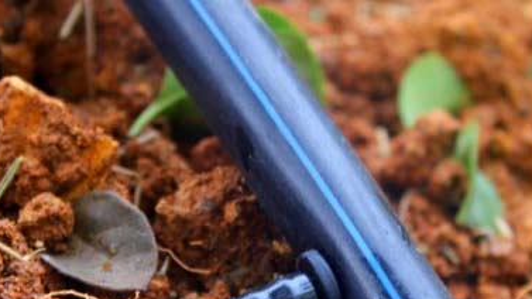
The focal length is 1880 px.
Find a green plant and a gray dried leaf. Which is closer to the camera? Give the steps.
Green plant: pixel (188, 107), depth ≈ 35.1 cm
Gray dried leaf: pixel (109, 244), depth ≈ 31.4 cm
Comparison: 31.4 < 35.1
Answer: gray dried leaf
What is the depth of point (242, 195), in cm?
32.8
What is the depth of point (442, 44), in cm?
40.9
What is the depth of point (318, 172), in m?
0.301
